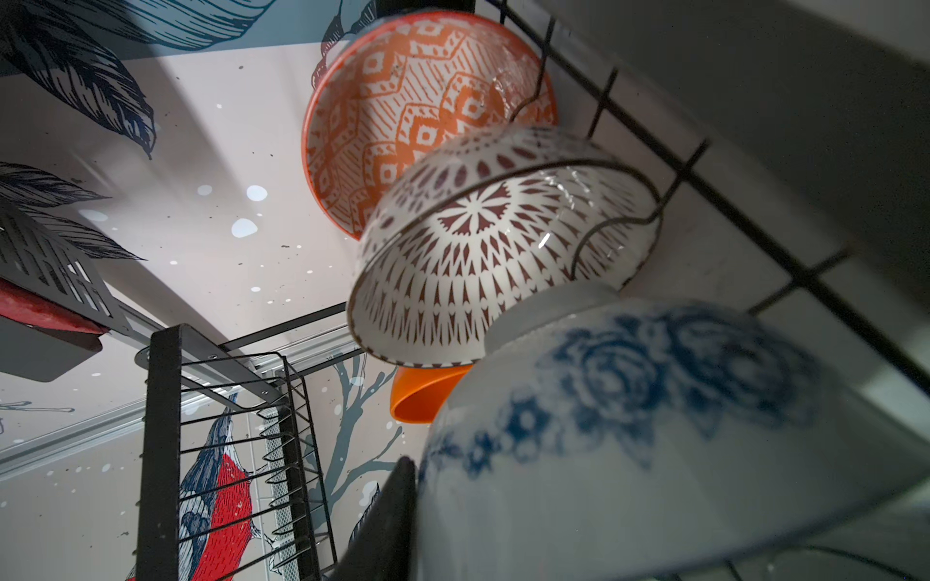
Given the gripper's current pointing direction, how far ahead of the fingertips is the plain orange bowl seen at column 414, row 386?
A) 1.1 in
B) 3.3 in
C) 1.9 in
B)
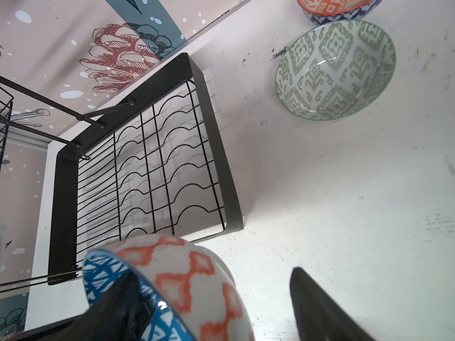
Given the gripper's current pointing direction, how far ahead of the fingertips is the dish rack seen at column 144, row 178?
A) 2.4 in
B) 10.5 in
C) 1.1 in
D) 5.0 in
B)
